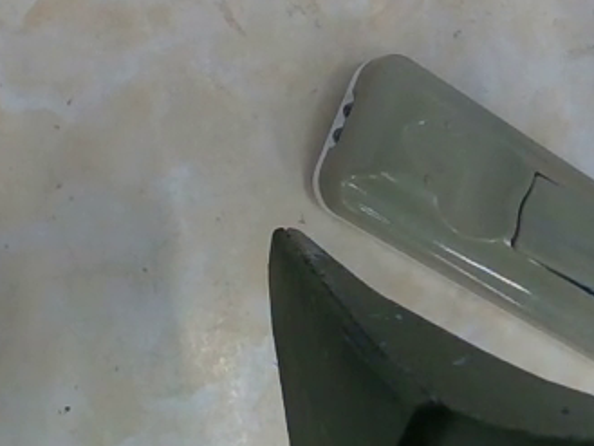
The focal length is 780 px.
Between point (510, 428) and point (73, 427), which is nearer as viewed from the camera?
point (510, 428)

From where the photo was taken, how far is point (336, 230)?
233mm

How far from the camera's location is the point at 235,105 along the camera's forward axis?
21.7 centimetres

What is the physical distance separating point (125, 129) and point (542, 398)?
14.3cm

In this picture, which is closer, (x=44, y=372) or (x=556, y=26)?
(x=44, y=372)

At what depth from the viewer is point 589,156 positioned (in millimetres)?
284

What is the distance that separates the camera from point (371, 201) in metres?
0.216

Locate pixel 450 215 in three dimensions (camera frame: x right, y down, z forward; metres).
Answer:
(0.040, -0.003, 0.227)

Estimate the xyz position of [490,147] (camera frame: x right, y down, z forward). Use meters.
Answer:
(0.053, -0.022, 0.234)

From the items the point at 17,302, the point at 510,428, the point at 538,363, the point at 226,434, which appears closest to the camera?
the point at 510,428

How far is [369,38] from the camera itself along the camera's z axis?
0.786 ft

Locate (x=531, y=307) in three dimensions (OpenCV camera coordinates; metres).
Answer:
(0.066, 0.024, 0.249)

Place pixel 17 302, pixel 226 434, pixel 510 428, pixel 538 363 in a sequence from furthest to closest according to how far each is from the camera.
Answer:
pixel 538 363
pixel 226 434
pixel 17 302
pixel 510 428

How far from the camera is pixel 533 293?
24.5 centimetres

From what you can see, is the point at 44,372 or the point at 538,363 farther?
the point at 538,363

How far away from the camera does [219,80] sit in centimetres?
21.5

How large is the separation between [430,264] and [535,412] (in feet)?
0.522

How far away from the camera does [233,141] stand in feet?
0.712

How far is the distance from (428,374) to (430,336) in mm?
14

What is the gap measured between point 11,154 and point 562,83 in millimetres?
185

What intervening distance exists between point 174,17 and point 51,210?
6.3 cm

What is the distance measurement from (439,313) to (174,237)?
0.293 feet

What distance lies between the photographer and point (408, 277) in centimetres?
24.6
